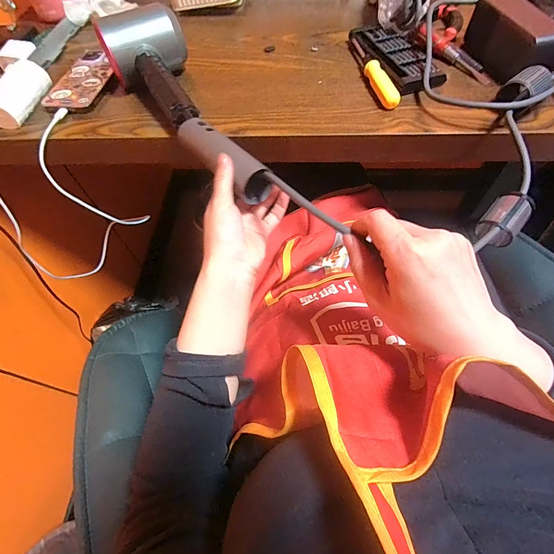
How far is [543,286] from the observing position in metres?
0.44

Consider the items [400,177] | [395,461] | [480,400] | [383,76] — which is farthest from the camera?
[400,177]

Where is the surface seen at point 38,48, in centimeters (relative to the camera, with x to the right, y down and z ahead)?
(-35.3, -33.8, 47.3)

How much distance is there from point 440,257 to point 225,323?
0.590ft

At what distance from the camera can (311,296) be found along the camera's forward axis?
36.6 centimetres

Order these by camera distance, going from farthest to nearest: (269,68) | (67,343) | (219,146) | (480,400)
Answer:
(67,343)
(269,68)
(219,146)
(480,400)

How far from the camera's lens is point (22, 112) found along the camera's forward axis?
407 millimetres

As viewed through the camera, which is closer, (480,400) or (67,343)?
(480,400)

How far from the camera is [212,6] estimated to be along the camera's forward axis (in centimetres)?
52.8

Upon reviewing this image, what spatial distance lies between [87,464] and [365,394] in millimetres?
310

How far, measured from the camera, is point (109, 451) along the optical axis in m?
0.35

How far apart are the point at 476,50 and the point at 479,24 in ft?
0.10

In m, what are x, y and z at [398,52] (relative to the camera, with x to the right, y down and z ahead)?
(0.166, -0.306, 0.436)

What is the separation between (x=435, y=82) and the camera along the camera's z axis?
40.5 centimetres

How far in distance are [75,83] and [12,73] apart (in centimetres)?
7.3

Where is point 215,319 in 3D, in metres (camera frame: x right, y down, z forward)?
(-0.054, 0.037, 0.280)

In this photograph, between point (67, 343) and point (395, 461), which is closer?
point (395, 461)

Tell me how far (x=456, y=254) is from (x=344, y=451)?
129 millimetres

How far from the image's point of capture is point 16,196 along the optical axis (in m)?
0.56

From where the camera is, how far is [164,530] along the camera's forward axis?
22.1cm

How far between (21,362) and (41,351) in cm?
4.7

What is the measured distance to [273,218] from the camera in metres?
0.34

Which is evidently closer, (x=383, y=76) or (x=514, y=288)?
(x=383, y=76)
